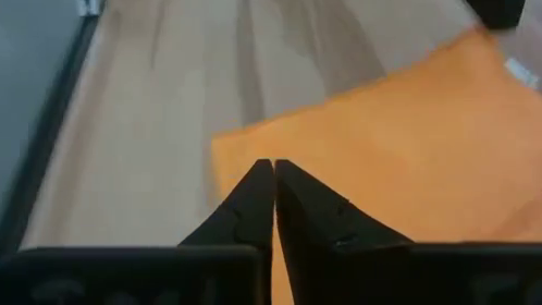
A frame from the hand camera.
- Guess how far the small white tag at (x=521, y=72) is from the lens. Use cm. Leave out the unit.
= 24.2
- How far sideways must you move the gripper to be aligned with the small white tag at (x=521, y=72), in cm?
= 18.6 right
